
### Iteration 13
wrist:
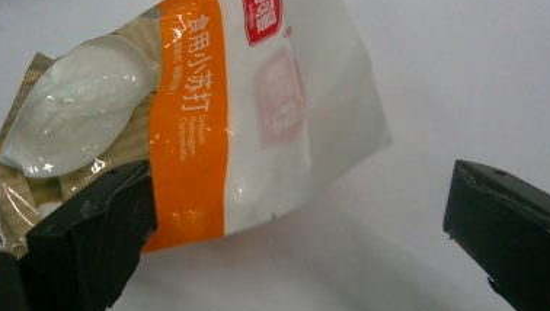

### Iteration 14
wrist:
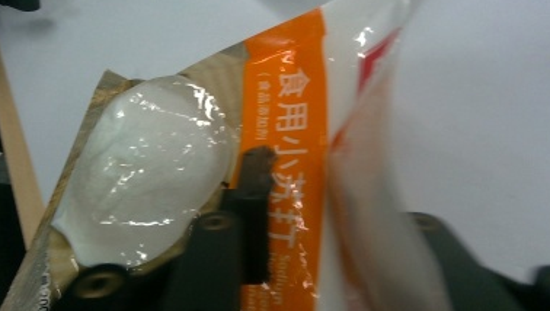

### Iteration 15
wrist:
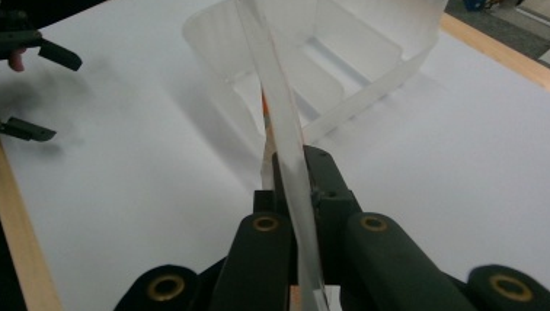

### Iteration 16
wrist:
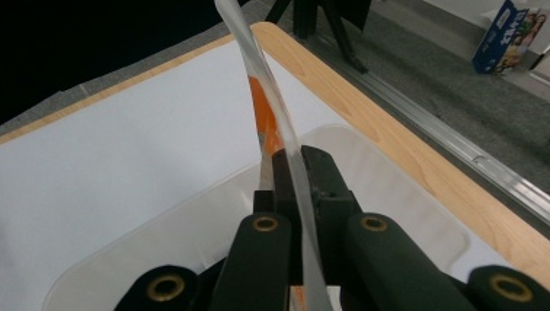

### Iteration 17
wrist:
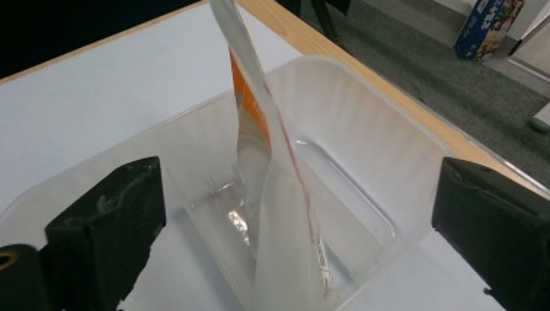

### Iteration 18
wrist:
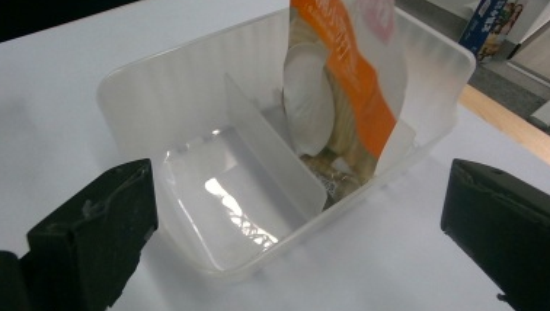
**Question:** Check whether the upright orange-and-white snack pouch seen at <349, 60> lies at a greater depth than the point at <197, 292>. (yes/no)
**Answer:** no

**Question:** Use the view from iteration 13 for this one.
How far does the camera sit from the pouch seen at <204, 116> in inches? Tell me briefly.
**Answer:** 5.3 inches from the camera.

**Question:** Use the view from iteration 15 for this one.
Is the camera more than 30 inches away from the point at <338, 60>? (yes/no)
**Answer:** no

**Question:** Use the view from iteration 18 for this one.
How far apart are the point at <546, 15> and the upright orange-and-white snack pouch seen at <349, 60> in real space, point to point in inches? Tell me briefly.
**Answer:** Around 65.7 inches.

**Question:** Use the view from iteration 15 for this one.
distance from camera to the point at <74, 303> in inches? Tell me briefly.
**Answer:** Its depth is about 10.1 inches.

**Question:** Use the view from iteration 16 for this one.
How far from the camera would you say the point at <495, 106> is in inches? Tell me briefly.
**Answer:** Close to 47.5 inches.

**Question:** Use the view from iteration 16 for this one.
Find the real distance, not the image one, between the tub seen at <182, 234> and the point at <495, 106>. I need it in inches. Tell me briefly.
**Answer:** Roughly 53.5 inches.

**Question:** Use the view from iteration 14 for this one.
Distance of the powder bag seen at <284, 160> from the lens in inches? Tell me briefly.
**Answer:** Close to 3.7 inches.

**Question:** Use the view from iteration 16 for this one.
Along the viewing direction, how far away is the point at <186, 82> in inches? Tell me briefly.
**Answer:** It's roughly 16.1 inches from the lens.

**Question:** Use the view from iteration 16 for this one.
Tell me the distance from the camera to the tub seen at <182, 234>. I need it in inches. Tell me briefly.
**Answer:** About 9.0 inches from the camera.

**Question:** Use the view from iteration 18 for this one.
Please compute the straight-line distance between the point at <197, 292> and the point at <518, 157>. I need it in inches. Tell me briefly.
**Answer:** I get 11.7 inches.

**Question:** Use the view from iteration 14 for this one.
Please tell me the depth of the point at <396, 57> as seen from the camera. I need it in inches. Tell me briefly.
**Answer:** It's roughly 6.3 inches from the lens.

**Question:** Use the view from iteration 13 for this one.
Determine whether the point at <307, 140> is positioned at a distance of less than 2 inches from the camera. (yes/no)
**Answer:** no

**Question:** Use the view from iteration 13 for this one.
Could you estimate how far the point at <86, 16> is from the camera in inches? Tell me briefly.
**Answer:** Close to 10.2 inches.

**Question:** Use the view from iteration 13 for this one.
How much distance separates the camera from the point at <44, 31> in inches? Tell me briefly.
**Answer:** That's 10.1 inches.

